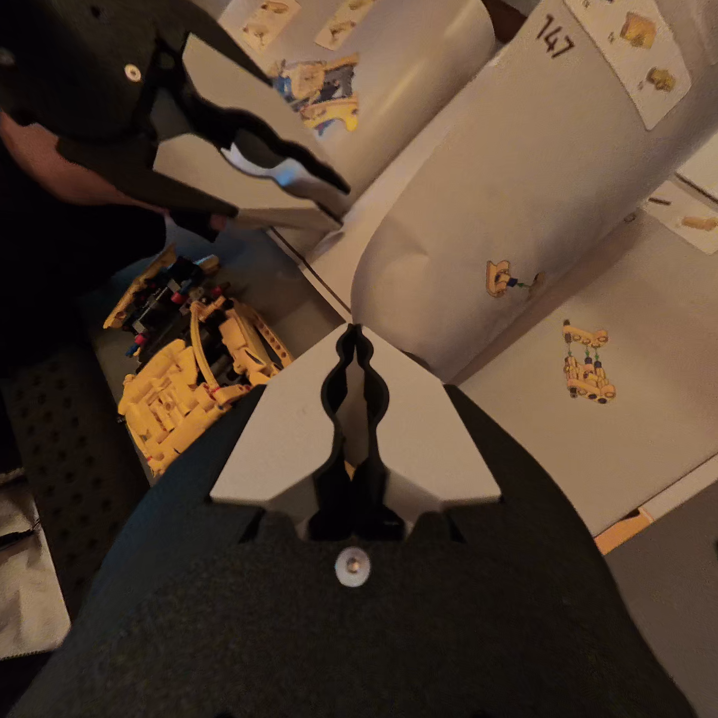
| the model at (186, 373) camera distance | 7.2in |
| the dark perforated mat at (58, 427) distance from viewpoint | 11.1in |
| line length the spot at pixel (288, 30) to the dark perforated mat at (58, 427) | 16.3in |
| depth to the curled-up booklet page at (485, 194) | 4.6in |
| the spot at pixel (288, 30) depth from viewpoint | 10.4in |
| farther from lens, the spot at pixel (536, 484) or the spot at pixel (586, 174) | the spot at pixel (586, 174) |
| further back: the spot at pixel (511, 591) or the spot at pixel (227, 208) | the spot at pixel (227, 208) |
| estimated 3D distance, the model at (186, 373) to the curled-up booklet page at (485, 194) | 7.2in |
